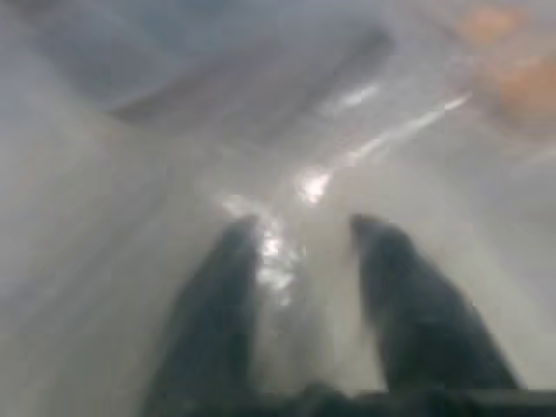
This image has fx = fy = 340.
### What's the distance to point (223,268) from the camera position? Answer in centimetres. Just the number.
7.6

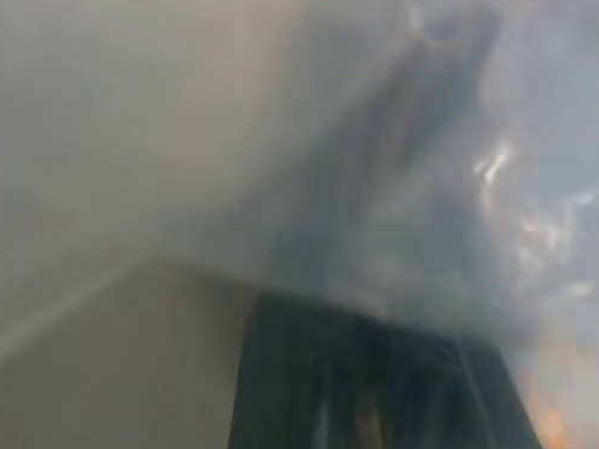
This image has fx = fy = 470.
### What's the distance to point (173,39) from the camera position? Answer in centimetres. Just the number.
9.8

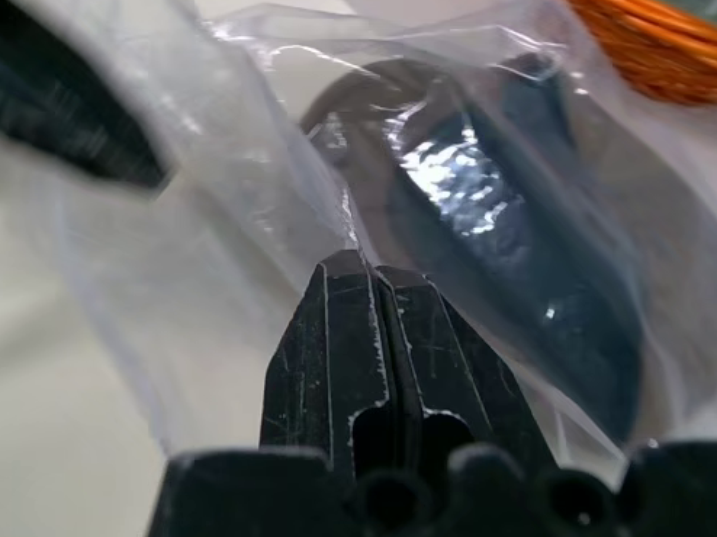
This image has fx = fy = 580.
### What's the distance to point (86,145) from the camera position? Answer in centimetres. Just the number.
14.1

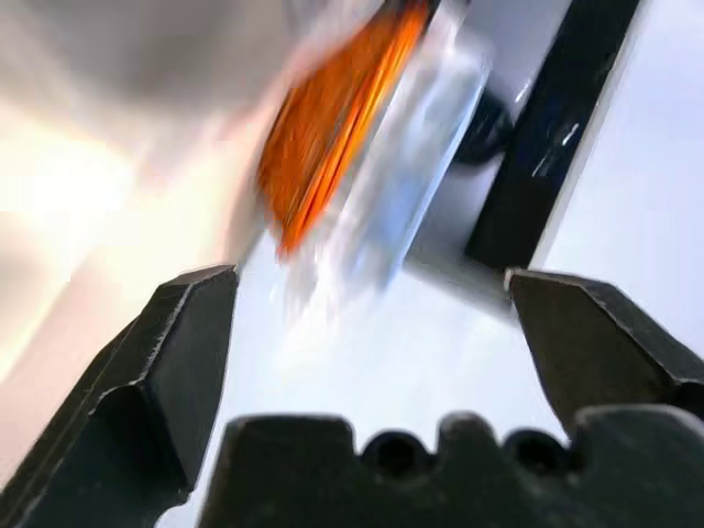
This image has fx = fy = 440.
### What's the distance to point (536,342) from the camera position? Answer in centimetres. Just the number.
9.4

